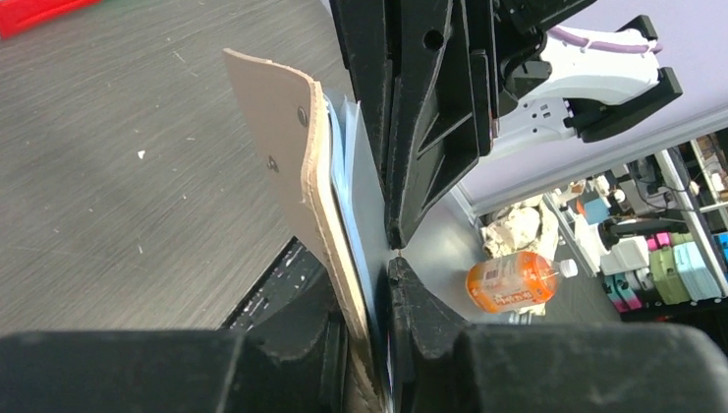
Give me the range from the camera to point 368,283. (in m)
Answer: Somewhere near 0.101 metres.
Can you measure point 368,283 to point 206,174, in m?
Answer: I'd say 0.457 metres.
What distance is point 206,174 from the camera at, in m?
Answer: 0.514 metres.
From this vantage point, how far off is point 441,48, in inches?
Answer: Depth: 6.4 inches.
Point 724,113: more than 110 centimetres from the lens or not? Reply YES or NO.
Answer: NO
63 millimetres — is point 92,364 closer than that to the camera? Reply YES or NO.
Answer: YES
